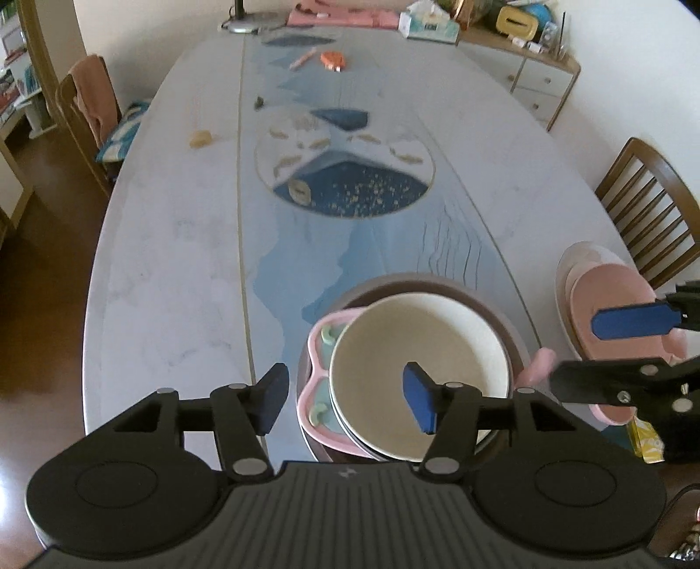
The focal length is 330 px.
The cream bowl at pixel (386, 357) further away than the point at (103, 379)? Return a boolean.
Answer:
False
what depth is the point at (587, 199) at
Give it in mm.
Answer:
443 mm
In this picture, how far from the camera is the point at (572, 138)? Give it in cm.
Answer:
102.9 cm
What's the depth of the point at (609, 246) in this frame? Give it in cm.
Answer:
39.4 cm
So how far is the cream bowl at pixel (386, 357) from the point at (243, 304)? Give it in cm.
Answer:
15.8 cm
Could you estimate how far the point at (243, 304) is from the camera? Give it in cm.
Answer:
30.3 cm
